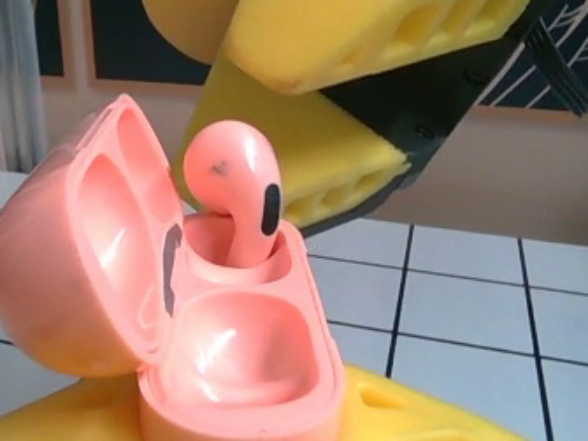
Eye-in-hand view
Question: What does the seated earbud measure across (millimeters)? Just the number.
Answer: 12

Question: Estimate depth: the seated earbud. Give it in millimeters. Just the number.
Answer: 96

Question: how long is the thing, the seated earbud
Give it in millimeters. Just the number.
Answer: 19

